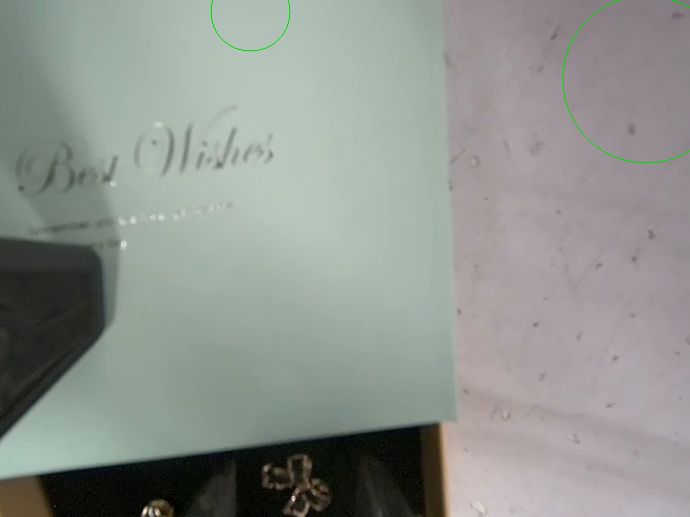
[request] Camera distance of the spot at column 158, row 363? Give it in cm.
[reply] roughly 7.3 cm
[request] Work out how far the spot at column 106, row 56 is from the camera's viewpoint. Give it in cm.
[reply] roughly 6.4 cm
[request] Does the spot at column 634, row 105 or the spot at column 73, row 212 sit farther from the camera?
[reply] the spot at column 634, row 105
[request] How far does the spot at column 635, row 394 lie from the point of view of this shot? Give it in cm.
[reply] roughly 12.6 cm
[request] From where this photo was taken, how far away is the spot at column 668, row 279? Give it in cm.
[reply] roughly 11.9 cm
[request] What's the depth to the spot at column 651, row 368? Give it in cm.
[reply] roughly 12.5 cm
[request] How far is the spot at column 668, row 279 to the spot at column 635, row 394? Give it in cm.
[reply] roughly 3.0 cm
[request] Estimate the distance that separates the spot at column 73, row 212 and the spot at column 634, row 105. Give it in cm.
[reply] roughly 12.1 cm
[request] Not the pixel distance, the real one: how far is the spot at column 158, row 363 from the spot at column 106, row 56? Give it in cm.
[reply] roughly 4.8 cm
